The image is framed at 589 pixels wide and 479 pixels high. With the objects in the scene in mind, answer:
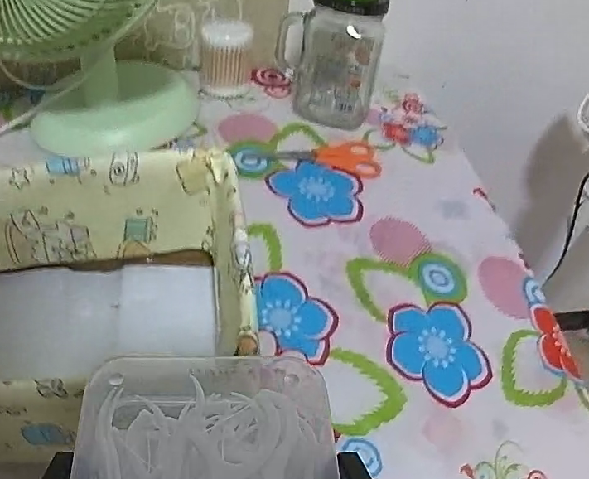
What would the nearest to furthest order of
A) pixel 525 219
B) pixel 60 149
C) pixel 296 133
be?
pixel 60 149 < pixel 296 133 < pixel 525 219

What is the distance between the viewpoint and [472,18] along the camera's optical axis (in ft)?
1.992

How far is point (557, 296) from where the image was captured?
1214 millimetres

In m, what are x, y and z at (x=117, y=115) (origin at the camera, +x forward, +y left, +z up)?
(0.458, 0.163, 0.123)

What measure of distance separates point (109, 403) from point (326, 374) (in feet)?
0.735

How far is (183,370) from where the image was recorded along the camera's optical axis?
0.391 feet

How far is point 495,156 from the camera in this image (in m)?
0.792

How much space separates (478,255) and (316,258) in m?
0.144

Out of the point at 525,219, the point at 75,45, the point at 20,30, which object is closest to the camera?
the point at 20,30

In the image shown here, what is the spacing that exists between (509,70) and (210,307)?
58.9 centimetres

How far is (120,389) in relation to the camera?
11.3 cm

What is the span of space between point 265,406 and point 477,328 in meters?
0.290

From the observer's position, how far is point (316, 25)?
45.3 cm

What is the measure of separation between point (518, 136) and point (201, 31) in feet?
1.734

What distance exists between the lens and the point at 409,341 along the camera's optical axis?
346mm

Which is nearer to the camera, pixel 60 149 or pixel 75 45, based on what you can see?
pixel 75 45

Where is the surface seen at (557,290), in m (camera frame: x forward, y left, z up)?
(1.200, -0.689, -0.100)

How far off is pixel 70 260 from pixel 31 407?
153mm

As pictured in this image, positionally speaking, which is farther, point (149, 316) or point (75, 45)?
point (75, 45)

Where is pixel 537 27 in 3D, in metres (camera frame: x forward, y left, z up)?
(0.625, -0.351, 0.311)

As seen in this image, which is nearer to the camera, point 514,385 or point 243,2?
point 514,385

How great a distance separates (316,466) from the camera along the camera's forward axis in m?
0.105

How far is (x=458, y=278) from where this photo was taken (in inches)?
15.62
